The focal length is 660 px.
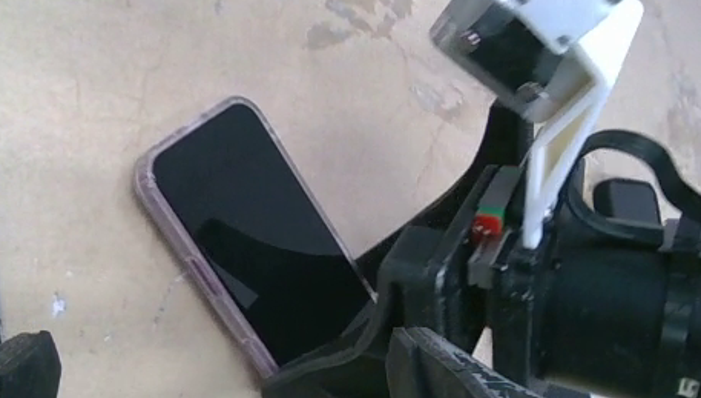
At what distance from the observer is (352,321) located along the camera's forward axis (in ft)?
1.00

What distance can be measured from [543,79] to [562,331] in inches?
3.01

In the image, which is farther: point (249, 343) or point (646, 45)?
point (646, 45)

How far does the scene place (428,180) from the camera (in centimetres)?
37.8

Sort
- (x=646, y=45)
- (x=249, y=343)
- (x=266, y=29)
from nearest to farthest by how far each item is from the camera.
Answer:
(x=249, y=343) → (x=266, y=29) → (x=646, y=45)

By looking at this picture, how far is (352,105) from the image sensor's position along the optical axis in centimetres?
35.0

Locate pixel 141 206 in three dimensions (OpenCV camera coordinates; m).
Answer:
(-0.084, 0.003, 0.258)

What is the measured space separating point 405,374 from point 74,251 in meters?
0.15

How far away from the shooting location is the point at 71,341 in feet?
0.75

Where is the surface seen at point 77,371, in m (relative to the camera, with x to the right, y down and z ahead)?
(-0.100, 0.063, 0.227)

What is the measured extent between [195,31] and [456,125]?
17.6 centimetres

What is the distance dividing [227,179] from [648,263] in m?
0.16

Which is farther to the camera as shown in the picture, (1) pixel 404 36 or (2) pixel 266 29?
(1) pixel 404 36

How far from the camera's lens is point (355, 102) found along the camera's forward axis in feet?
1.15

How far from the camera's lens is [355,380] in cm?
22.6

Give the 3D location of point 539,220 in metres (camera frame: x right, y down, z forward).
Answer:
(0.051, 0.006, 0.190)

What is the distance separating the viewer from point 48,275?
227mm

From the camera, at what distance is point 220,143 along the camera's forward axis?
0.930ft

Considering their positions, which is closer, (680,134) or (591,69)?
(591,69)

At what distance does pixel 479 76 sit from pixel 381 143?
18.2 cm

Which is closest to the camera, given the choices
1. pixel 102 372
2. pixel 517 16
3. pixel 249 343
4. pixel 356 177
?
pixel 517 16

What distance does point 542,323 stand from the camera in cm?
20.4

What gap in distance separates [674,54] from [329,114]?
431 millimetres
